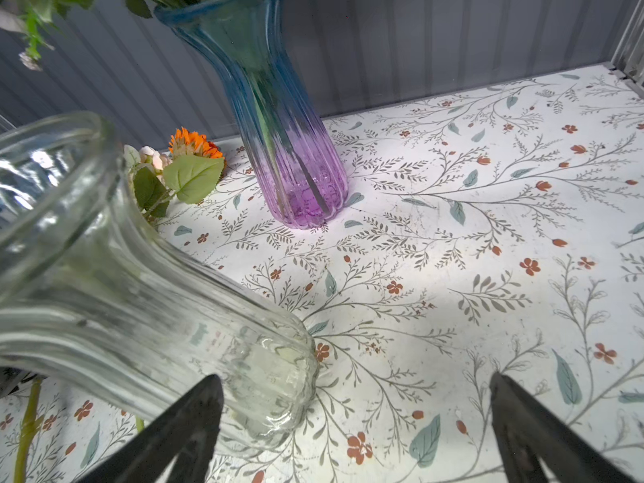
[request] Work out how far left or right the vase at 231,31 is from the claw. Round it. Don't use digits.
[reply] nine centimetres to the left
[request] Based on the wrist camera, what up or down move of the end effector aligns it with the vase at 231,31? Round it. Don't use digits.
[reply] twelve centimetres up
